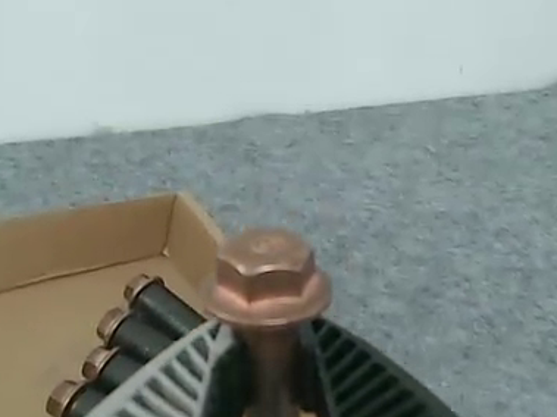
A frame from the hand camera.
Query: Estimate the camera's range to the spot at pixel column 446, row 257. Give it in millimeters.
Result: 491 mm
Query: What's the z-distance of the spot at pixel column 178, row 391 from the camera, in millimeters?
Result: 104 mm
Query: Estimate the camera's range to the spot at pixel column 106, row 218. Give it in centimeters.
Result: 40.2 cm
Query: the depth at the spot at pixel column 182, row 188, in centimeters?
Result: 52.8 cm
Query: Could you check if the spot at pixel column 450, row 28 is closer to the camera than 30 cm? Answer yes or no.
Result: no
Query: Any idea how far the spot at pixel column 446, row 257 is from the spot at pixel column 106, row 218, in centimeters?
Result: 24.6 cm
